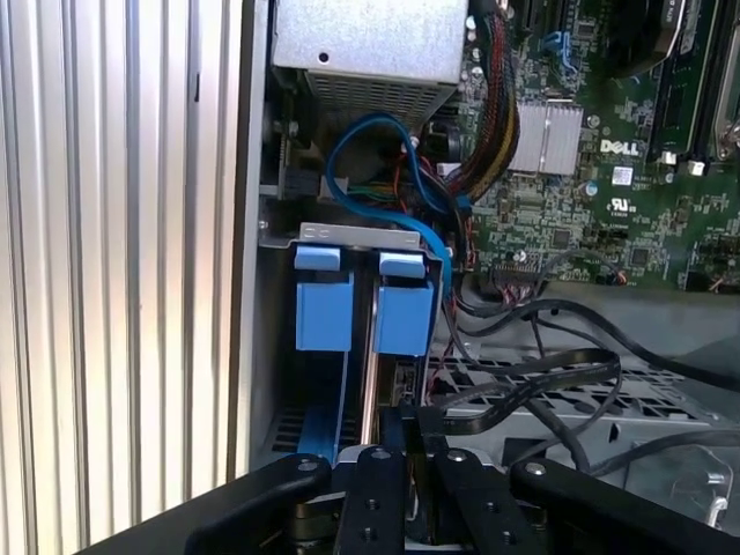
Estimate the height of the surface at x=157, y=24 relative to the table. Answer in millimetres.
0
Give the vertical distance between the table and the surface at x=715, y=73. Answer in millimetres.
46
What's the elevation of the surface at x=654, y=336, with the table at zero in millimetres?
18
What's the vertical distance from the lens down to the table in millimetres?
329
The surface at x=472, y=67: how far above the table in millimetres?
31
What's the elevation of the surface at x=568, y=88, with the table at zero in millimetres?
29
